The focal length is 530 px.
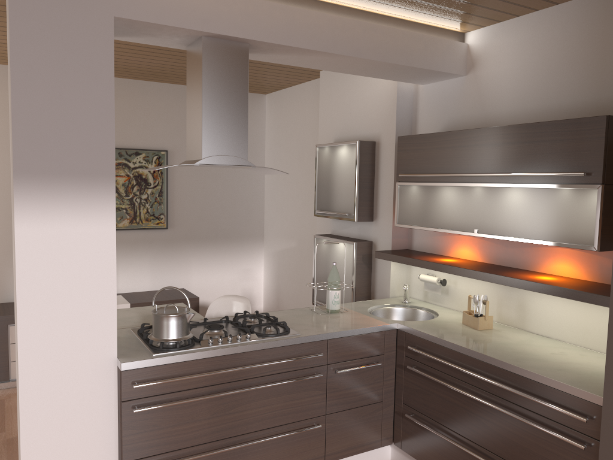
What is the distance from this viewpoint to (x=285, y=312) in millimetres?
3379

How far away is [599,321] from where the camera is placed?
2675 mm

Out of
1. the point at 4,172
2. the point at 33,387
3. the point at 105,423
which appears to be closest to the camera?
the point at 33,387

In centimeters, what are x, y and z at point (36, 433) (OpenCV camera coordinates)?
(-117, 88, 230)

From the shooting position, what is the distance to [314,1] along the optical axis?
2.83 meters

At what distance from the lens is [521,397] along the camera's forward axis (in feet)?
7.96

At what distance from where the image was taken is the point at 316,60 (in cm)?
305

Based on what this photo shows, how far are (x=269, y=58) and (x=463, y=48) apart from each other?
1.26m

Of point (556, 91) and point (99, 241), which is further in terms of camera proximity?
point (556, 91)

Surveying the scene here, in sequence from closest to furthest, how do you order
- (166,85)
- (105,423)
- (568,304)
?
(105,423), (568,304), (166,85)

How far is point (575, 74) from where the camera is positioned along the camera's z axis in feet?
9.03

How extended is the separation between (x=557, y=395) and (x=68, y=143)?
235 cm

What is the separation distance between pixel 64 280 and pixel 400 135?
96.6 inches

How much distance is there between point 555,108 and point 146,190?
3.84 meters

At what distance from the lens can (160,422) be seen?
249 centimetres

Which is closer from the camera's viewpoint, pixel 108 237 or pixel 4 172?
pixel 108 237

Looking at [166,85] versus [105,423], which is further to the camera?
[166,85]

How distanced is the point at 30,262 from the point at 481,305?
2.35 metres

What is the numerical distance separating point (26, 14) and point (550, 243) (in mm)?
2522

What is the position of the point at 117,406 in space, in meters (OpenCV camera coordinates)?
(-0.88, 0.82, 2.46)

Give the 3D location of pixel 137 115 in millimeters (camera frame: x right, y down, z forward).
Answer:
(-1659, -1123, 5227)

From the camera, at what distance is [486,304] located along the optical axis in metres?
3.04

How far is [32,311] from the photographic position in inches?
88.5
